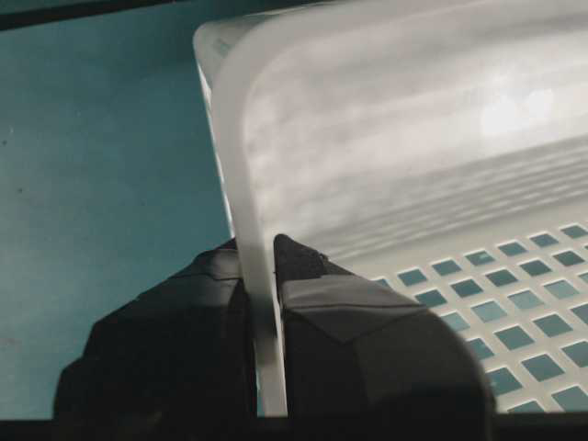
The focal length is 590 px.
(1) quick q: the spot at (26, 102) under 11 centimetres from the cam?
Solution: nope
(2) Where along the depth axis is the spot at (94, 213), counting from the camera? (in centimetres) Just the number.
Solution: 24.2
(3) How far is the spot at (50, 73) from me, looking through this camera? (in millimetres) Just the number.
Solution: 216
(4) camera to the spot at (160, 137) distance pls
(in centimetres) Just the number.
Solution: 23.8
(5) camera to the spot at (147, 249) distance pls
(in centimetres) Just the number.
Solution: 25.6
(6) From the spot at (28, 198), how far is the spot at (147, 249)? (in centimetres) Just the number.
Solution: 5.3
